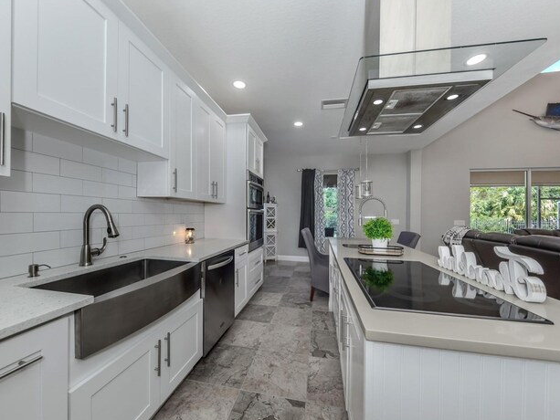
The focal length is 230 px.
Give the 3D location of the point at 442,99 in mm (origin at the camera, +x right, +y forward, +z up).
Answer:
(878, 1240, 600)

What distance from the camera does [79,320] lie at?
841 mm

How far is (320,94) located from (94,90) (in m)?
2.15

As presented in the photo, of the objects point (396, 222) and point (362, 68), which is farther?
point (396, 222)

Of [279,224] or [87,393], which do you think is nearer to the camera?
[87,393]

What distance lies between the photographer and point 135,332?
1112mm

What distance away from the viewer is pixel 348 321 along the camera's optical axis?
1.17 meters

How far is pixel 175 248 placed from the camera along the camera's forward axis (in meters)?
2.10

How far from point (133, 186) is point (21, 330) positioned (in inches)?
55.0

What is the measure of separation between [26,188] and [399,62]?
6.65 feet

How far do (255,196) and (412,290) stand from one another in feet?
7.87

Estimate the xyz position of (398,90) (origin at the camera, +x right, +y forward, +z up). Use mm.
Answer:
(603, 1162, 605)

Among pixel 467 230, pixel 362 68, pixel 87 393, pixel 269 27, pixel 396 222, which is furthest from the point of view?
pixel 396 222

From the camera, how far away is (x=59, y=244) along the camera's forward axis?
1324 mm

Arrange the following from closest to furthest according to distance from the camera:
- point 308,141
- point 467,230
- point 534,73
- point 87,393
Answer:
point 87,393
point 534,73
point 467,230
point 308,141

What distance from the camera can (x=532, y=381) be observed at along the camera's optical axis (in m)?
0.64

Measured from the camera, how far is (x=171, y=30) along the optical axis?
1.71 metres

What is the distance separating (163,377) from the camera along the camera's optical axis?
1.31 m

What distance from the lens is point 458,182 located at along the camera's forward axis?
4890 mm

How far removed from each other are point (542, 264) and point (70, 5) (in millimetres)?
4094

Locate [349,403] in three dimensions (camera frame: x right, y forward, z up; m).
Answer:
(0.36, 1.18, -1.00)

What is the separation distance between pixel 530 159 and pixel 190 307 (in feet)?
22.1

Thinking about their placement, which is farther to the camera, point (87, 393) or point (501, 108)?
point (501, 108)
